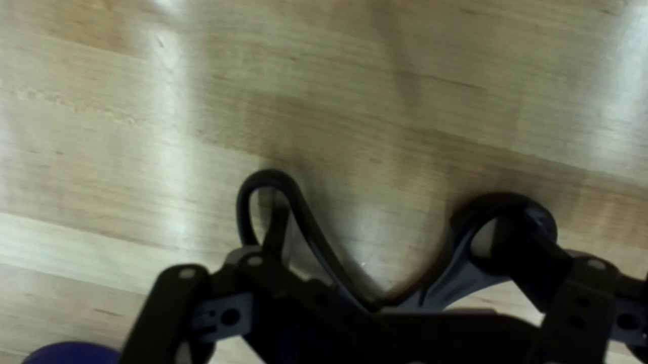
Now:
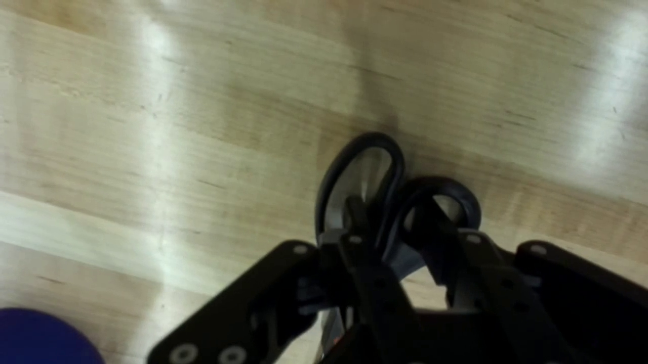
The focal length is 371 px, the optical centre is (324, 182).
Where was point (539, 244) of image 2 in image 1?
on the gripper
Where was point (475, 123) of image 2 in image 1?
[563, 131]
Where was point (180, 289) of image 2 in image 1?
hidden
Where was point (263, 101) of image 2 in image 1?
[329, 119]
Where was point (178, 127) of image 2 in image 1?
[239, 150]
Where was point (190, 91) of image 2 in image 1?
[251, 112]
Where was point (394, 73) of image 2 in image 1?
[473, 81]
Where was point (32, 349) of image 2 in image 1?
out of view
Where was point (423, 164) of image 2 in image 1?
[505, 178]
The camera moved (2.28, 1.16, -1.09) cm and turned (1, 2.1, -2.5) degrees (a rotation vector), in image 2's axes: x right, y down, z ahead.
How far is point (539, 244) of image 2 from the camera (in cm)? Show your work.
Match in image 1: it moves with the camera, so can't triangulate
Estimated depth ≈ 12.1 cm
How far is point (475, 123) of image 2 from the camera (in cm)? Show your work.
Match in image 1: (563, 131)
Lens distortion: small
Without the rotation = (563, 131) rotated by (-1, -2.1, 2.5) degrees = (546, 149)
Shift in x = 546 - 475 = 71 px
Pixels from centre = 546 - 324 = 222 px
Depth = (focal length * move right - pixels from centre * move ahead) / shift = (371 * 2.28 - 222 * (-1.09)) / 71 = (845.88 - (-241.98)) / 71 = 1087.86 / 71 = 15.3 cm
